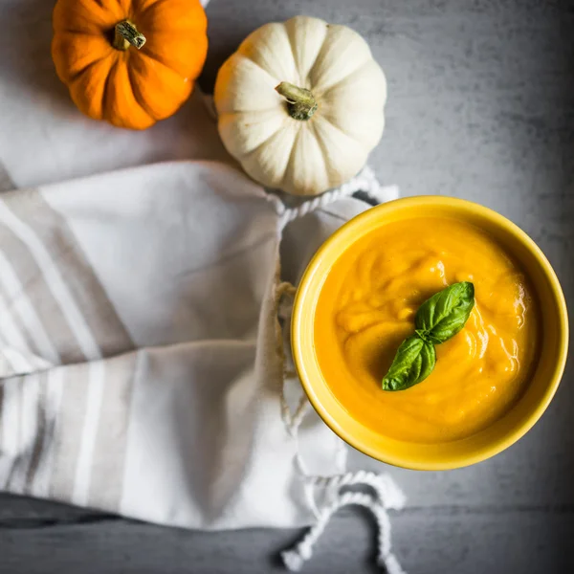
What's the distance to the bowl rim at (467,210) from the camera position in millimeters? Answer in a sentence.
The image puts the bowl rim at (467,210) at a depth of 488 millimetres.
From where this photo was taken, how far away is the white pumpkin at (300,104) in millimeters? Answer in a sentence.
The distance from the camera to the white pumpkin at (300,104) is 524 millimetres.
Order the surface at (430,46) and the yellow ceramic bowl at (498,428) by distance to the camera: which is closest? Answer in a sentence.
Comparing the surface at (430,46) with the yellow ceramic bowl at (498,428), the nearer to the camera is the yellow ceramic bowl at (498,428).
